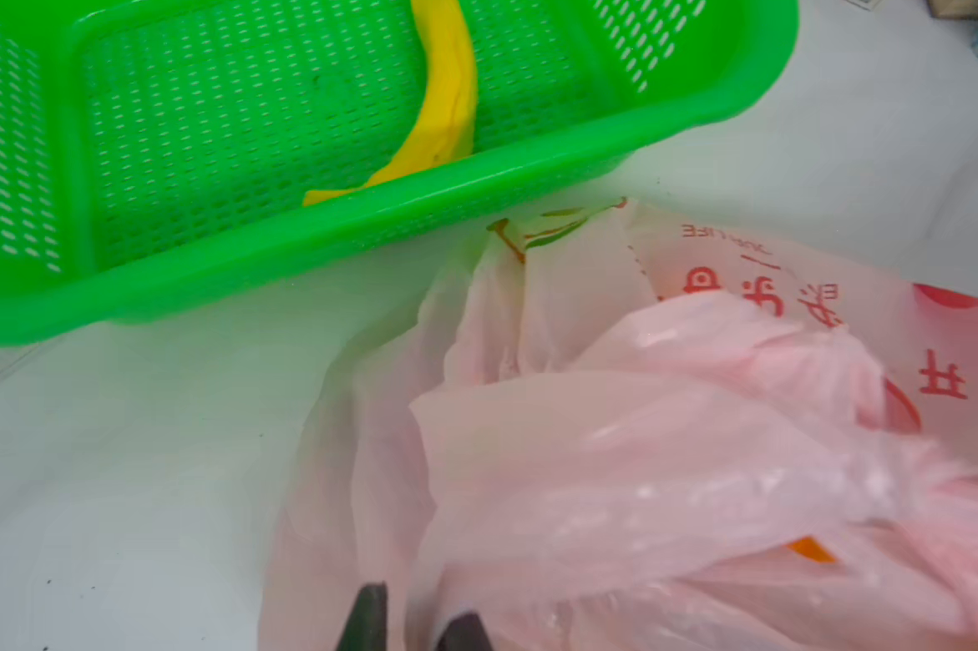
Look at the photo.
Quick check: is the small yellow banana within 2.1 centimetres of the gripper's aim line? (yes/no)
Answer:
No.
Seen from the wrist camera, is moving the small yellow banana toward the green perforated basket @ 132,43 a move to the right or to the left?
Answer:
Left.
